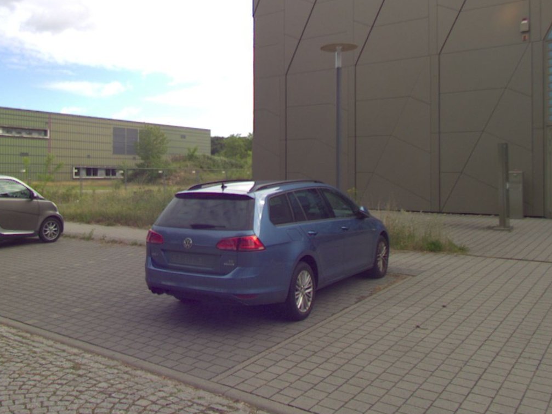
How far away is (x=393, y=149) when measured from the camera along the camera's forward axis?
18.9 meters

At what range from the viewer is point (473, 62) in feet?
57.6

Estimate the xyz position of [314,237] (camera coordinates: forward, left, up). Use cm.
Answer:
(640, -41, -33)

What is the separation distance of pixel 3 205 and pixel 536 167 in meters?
14.3

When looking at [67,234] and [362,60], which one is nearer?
[67,234]

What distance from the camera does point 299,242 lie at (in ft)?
20.1

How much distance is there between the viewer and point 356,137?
19689 millimetres

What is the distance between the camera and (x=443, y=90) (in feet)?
59.3

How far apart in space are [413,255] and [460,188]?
26.2 feet

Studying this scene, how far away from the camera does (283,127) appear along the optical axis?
20994mm

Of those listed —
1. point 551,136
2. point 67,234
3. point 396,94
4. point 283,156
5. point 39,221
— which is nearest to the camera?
point 39,221

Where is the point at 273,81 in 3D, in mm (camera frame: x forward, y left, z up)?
(21166, 122, 4714)

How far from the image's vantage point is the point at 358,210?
7867 millimetres

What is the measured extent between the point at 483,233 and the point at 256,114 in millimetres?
10305

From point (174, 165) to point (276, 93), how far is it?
55.1 metres

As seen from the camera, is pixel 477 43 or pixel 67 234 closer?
pixel 67 234

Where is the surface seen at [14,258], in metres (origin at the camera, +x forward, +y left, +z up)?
(10.07, 5.07, -1.01)

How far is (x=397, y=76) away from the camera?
739 inches

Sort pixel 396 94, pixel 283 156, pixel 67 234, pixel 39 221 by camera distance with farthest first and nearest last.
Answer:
pixel 283 156, pixel 396 94, pixel 67 234, pixel 39 221

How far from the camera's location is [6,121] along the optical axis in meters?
67.7

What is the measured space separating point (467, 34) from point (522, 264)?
9.90 m

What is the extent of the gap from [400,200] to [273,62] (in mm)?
6964

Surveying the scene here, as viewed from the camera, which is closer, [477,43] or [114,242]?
[114,242]
